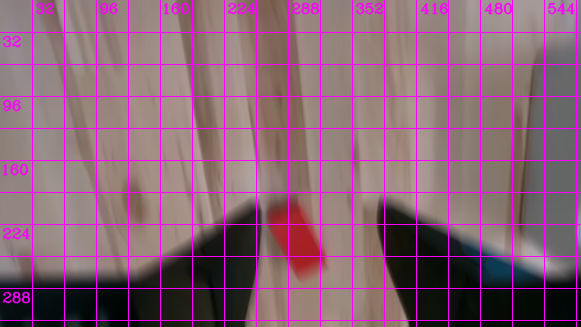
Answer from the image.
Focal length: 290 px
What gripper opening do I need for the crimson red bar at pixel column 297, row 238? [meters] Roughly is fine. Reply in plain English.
I'd estimate 0.03 metres.

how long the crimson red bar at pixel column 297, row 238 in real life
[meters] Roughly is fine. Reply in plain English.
around 0.06 metres

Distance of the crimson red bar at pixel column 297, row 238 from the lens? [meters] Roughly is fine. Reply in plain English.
Around 0.25 metres.

